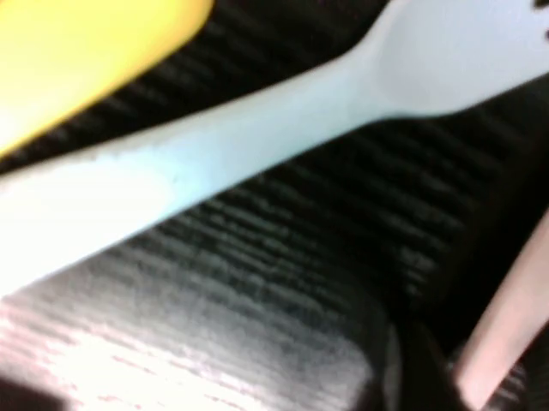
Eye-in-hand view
The estimated depth of the blue fork seen at column 256, row 128 from the camera is 0.105 metres.
The estimated depth of point column 527, row 317 from the camera is 0.122 metres.
The estimated depth of point column 444, row 74 from the camera is 0.107 metres.
The estimated depth of point column 499, row 104 from the camera is 0.110 metres.
The estimated depth of point column 256, row 294 from the camera is 0.118 metres.
The estimated depth of point column 283, row 279 from the camera is 0.118 metres.
The distance between the lens and point column 404, row 55 is 0.104 metres.
